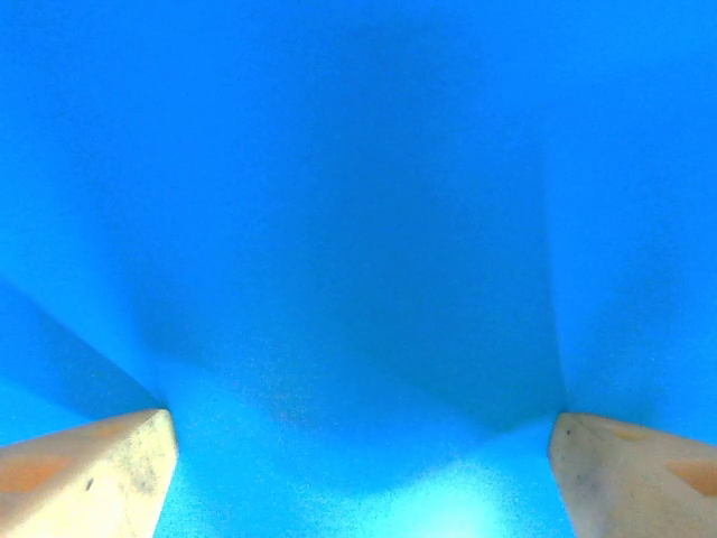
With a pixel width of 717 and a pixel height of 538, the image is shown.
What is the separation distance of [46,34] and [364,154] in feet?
0.165

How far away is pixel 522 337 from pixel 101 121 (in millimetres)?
82

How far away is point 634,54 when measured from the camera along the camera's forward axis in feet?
0.208

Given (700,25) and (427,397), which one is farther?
(427,397)

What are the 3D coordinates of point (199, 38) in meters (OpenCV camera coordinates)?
(-0.023, -0.034, 0.064)

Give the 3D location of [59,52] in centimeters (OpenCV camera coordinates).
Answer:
(-4.5, -3.3, 6.5)

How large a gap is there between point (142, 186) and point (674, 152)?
0.283 feet

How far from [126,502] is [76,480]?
16 millimetres

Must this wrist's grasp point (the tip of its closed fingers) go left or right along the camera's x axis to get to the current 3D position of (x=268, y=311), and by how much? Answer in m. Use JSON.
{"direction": "left", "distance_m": 0.018}

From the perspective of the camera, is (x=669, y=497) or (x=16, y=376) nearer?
(x=669, y=497)

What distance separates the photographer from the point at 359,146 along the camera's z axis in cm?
7.0

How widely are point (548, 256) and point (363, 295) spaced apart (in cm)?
3.3

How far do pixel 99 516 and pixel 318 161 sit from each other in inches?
2.61

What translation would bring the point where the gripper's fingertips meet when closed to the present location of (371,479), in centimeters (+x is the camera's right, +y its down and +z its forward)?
(0.2, 1.7, 0.3)

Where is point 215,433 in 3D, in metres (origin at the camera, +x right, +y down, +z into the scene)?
(-0.031, 0.035, 0.094)

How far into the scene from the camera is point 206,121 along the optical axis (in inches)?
2.71

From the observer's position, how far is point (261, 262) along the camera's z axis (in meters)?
0.078

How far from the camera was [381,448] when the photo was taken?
3.71 inches

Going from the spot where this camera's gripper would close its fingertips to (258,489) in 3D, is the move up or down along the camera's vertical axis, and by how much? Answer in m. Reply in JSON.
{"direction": "down", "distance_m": 0.021}

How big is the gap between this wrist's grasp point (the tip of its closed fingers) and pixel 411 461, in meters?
0.016

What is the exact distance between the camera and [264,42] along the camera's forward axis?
0.211 ft

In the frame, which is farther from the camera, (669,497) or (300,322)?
(300,322)

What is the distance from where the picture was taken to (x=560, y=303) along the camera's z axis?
80 mm

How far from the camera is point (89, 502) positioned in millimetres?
67

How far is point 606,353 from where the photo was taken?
0.274ft
